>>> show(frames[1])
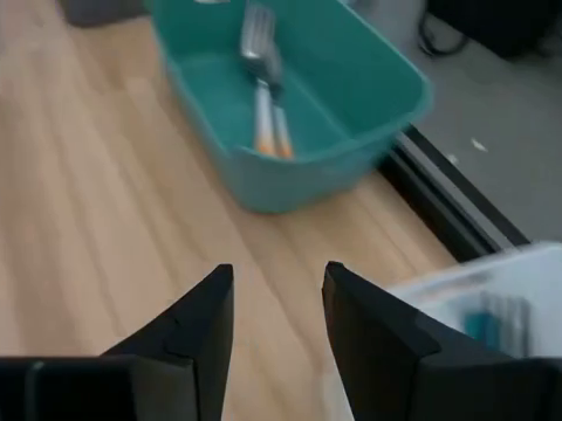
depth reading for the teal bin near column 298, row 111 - 33.3 centimeters.
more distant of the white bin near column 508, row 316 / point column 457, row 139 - Point column 457, row 139.
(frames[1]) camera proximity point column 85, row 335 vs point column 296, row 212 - Point column 85, row 335.
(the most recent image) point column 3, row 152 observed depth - 26.3 centimeters.
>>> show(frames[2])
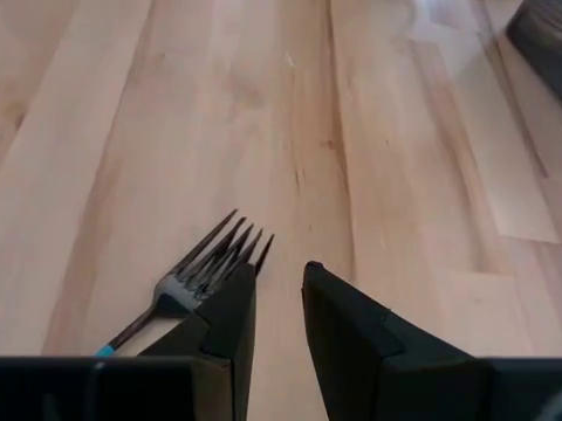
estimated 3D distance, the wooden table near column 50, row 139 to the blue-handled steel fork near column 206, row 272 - 11.2 centimeters.
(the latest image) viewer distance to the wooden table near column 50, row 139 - 19.2 centimeters.
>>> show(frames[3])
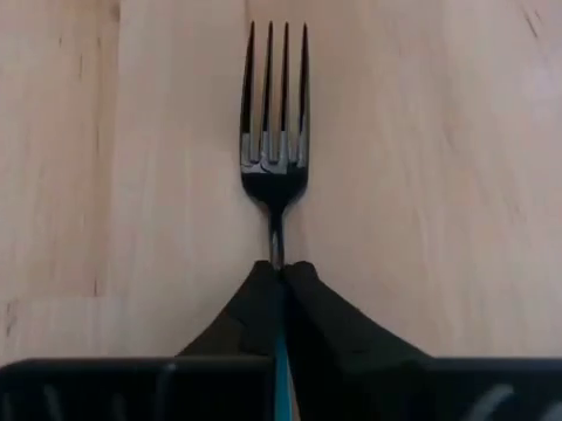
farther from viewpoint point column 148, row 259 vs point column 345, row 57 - Point column 345, row 57.
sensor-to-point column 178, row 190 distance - 10.5 centimeters.
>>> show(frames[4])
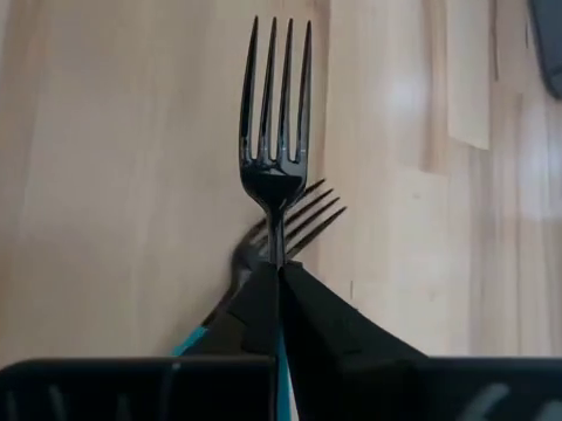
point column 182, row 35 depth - 15.8 centimeters.
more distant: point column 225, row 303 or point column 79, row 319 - Point column 225, row 303.
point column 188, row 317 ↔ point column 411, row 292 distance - 12.4 centimeters.
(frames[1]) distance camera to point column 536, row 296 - 22.2 centimeters.
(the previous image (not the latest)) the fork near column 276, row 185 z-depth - 10.5 centimeters.
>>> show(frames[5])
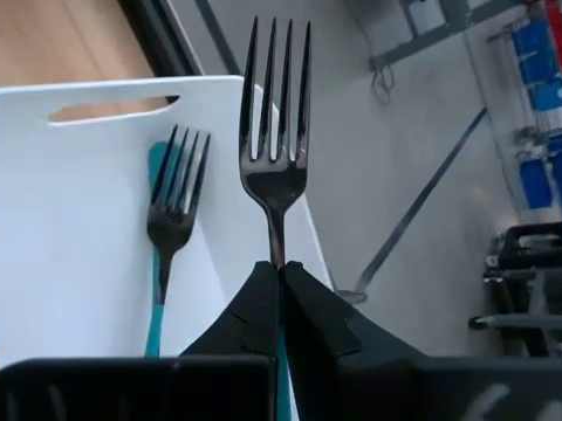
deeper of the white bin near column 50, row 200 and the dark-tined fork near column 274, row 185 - The white bin.
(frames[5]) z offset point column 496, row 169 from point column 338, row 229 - 214.7 centimeters.
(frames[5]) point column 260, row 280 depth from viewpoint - 9.2 centimeters.
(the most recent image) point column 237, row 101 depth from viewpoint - 18.5 centimeters.
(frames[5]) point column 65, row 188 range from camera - 17.8 centimeters.
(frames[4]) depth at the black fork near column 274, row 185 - 11.3 centimeters.
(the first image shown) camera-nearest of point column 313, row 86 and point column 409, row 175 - Point column 409, row 175.
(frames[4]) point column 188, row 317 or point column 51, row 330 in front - Point column 51, row 330.
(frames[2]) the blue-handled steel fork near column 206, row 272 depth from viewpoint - 17.5 centimeters.
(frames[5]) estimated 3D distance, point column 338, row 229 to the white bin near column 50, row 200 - 169.6 centimeters.
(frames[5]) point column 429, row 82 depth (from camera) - 299.7 centimeters.
